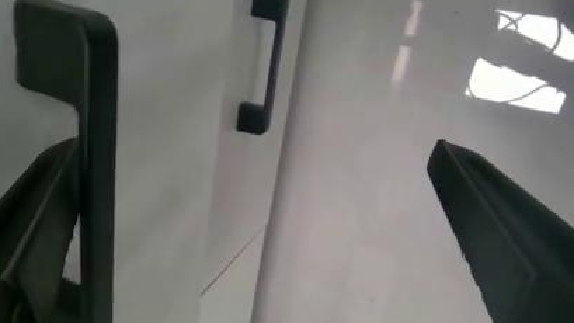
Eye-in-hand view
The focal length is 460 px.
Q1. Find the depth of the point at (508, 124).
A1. I'd estimate 0.481 m.

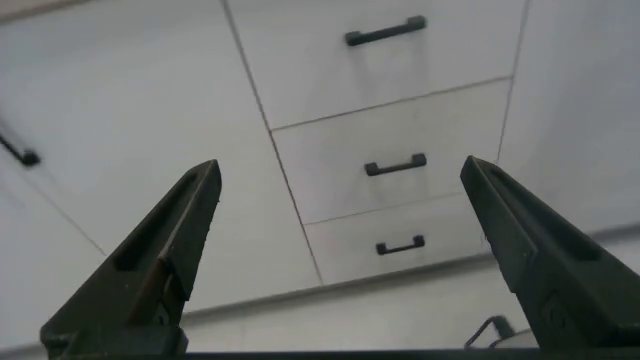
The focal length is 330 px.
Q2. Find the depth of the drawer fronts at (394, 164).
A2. I'd estimate 0.552 m.

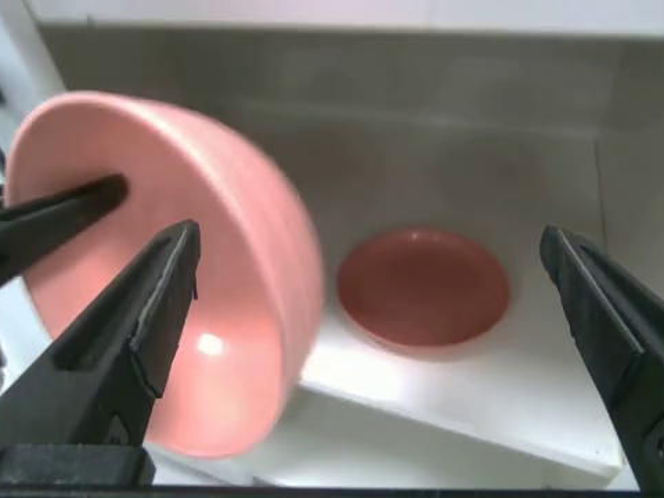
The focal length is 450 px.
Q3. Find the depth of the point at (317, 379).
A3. I'd estimate 0.404 m.

